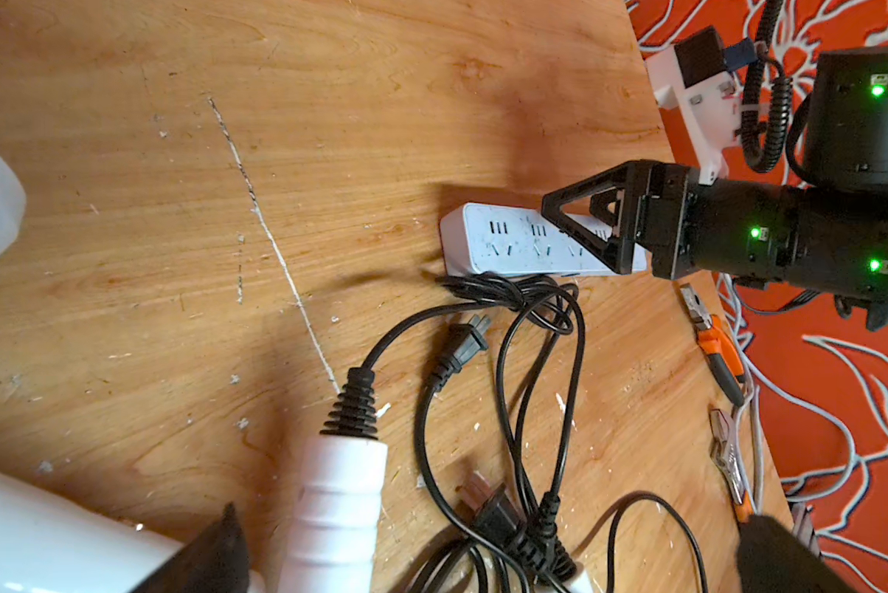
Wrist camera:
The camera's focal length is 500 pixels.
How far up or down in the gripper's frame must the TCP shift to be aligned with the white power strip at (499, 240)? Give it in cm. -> down by 4.9 centimeters
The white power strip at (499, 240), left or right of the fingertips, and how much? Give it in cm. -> right by 0.6 centimeters
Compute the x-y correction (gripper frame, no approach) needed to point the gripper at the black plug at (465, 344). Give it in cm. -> left by 1.5 centimeters / down by 8.9 centimeters
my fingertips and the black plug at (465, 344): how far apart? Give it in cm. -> 20.4 centimeters
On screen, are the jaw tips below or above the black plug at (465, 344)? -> below
